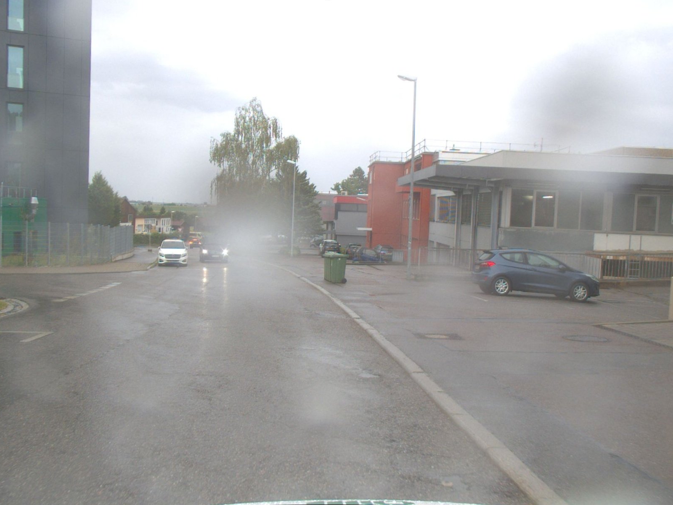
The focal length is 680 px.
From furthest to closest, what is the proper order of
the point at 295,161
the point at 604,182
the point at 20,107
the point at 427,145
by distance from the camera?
the point at 295,161, the point at 427,145, the point at 20,107, the point at 604,182

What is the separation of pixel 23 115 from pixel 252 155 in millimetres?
21150

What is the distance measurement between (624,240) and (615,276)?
2842 mm

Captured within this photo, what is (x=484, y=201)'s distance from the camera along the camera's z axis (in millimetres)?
39510

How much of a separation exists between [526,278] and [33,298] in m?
14.6

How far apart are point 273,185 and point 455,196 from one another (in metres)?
23.6

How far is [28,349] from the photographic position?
998 cm

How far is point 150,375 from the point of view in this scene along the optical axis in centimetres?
794

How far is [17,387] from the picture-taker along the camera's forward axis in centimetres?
747

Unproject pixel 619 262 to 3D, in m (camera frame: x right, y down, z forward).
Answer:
(14.91, 0.52, 36.08)

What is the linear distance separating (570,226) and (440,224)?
17215 mm

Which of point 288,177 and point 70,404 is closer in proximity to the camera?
point 70,404

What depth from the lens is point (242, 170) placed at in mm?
63420

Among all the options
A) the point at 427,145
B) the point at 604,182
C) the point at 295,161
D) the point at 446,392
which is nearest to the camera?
the point at 446,392

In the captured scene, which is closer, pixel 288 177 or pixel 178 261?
pixel 178 261

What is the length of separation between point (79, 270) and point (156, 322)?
21580 mm

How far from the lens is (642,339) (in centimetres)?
1136

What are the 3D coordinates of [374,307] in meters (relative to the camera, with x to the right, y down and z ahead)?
(0.90, 1.26, 16.22)

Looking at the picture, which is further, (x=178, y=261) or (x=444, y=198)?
(x=444, y=198)

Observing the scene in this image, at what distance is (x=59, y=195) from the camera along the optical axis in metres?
51.7

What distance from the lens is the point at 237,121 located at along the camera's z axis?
6509 cm

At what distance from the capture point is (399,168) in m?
70.4

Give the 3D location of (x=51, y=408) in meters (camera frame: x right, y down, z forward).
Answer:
(-2.67, 1.39, 6.33)
